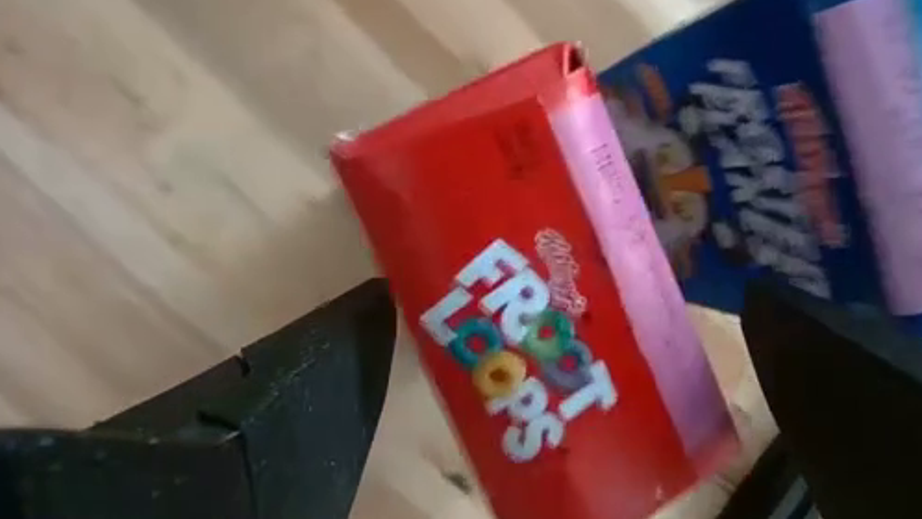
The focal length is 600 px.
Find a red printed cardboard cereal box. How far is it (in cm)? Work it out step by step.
Pixel: (489, 184)
Endpoints: (425, 361), (663, 254)
Size in the image = √((663 - 425)² + (361 - 254)²) = 261 px
Real size ≈ 3.5 cm
Depth = focal length × real size / size in the image = 600 × 3.5 / 261 = 8.0 cm
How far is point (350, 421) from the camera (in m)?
0.085
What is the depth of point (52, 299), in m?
0.175
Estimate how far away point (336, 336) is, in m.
0.080
